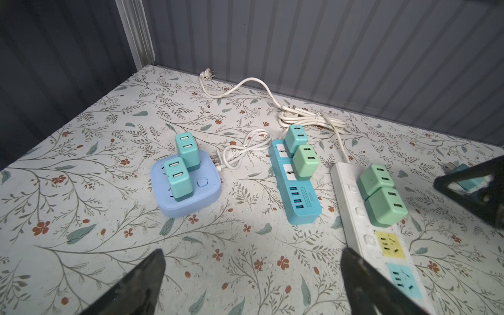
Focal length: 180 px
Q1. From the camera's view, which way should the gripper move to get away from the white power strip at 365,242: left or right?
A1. Left.

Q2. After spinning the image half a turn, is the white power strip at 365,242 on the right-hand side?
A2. No.

